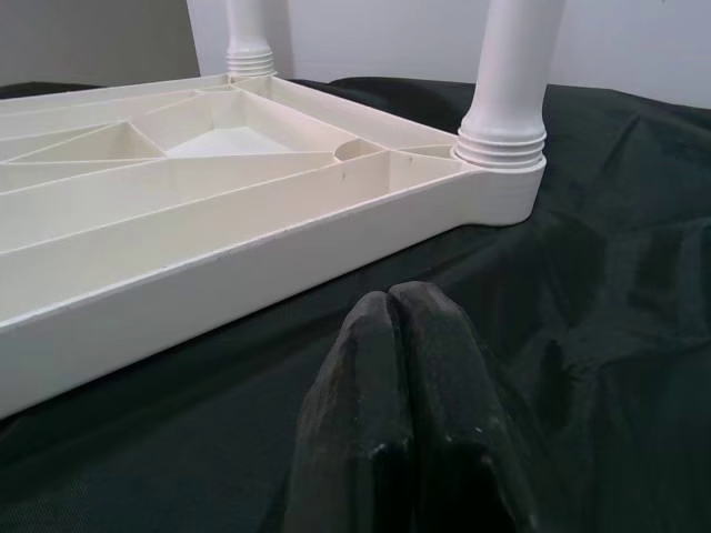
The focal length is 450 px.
Query: Work out how far the spot at pixel <493, 179> is from the camera's viewpoint.
Result: 0.261 metres
Query: What's the depth to the spot at pixel <69, 448>?
Result: 0.149 metres
Query: the depth at the spot at pixel <193, 363>?
Result: 0.182 metres
Query: What's the distance from my viewpoint to the spot at pixel <683, 405>?
Result: 0.169 metres
Query: I'd like to know which is nearer the camera: the spot at pixel <461, 243> or the spot at pixel <216, 436>.
Result: the spot at pixel <216, 436>
